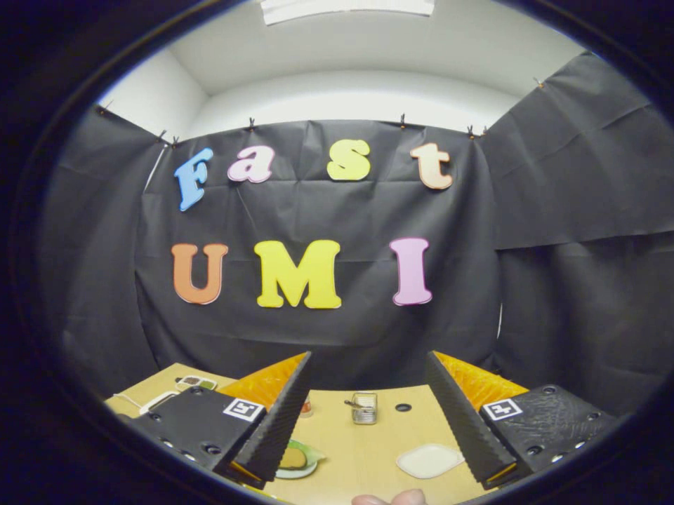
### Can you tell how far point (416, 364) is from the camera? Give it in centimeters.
~85.6 centimetres

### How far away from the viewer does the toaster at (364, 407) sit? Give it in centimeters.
~52.3 centimetres

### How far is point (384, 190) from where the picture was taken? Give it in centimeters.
~95.6 centimetres

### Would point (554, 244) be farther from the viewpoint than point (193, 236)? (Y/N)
N

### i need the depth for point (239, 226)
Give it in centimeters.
~97.3 centimetres

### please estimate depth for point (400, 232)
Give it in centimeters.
~92.5 centimetres

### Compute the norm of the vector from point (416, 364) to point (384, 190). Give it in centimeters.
~91.7 centimetres

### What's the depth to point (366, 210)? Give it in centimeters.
~95.7 centimetres

